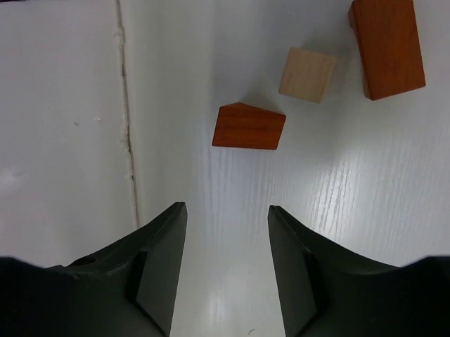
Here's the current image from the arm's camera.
the reddish-brown wood block located at column 247, row 126 z-depth: 20 cm.
measured fingertip distance to the larger tan block located at column 308, row 69: 10 cm.
